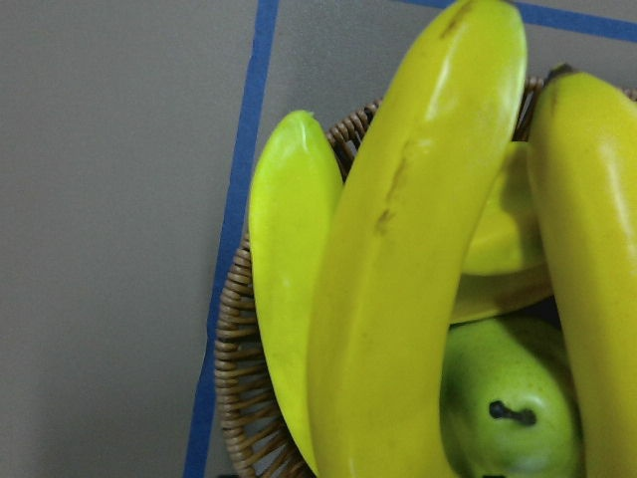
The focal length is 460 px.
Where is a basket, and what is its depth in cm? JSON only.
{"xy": [262, 448], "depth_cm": 19.0}
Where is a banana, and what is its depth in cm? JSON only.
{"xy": [432, 151], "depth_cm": 11.9}
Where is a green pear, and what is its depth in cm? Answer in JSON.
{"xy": [510, 413], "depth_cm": 13.2}
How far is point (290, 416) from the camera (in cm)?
15.8
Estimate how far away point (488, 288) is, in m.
0.161
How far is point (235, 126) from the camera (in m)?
0.227
